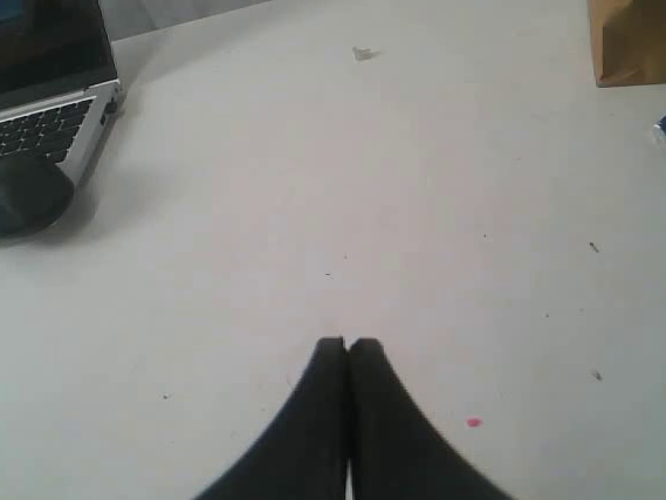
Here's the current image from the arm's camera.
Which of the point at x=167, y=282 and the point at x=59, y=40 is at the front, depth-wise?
the point at x=167, y=282
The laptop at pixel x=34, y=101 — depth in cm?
roughly 44.1 cm
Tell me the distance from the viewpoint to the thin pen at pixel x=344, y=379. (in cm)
can't see any thin pen
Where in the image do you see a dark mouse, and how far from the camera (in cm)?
x=14, y=193, 31.6 cm
